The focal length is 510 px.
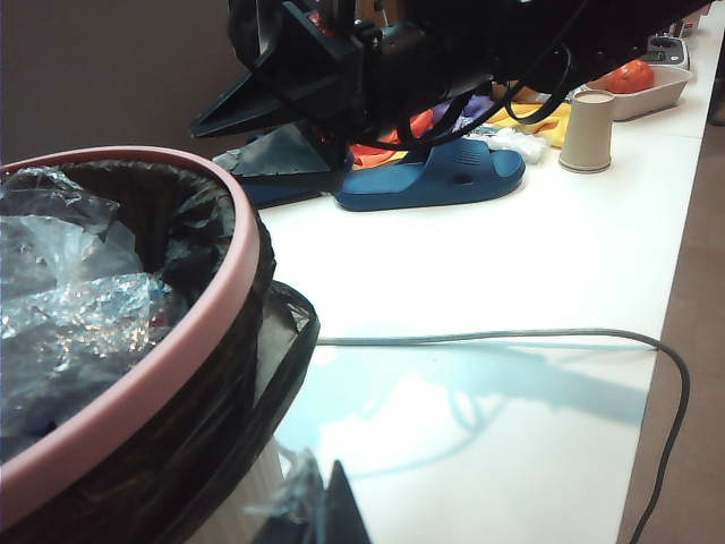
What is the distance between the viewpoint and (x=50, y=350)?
6.49 inches

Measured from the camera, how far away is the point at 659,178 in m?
0.73

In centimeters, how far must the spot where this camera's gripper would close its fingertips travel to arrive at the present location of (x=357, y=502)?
32.9

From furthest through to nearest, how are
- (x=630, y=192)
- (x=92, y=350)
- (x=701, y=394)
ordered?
1. (x=701, y=394)
2. (x=630, y=192)
3. (x=92, y=350)

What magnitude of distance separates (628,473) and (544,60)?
302mm

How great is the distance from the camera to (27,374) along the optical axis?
16.0cm

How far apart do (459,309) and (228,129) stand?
1.155 ft

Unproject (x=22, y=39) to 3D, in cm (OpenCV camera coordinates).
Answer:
(-39.1, -26.2, 57.2)

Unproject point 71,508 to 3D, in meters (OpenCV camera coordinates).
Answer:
(-0.079, 0.062, 0.136)

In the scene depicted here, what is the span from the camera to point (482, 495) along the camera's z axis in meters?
0.39

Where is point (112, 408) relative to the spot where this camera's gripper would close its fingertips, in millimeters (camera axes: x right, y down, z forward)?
(-61, -2, 44)

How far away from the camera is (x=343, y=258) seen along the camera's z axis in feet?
2.16

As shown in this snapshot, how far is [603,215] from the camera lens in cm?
67.4

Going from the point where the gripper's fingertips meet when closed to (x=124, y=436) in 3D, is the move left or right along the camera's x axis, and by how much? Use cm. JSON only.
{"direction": "left", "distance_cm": 5.9}

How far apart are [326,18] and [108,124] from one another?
1.748ft

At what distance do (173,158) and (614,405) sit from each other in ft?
1.29

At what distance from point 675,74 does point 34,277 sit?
1063 mm

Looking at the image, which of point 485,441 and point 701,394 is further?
point 701,394

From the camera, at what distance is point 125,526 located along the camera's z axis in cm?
16.1

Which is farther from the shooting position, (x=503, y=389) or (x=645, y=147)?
(x=645, y=147)

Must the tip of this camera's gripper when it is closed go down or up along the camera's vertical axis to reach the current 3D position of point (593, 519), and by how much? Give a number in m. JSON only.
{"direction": "down", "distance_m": 0.136}

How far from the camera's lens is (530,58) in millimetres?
302

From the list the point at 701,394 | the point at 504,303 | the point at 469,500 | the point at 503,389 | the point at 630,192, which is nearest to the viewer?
the point at 469,500

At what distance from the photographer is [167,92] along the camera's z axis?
747 mm

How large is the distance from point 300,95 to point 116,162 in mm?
113

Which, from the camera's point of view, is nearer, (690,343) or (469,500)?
(469,500)

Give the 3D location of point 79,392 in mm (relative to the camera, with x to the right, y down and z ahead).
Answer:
(-88, 36, 156)
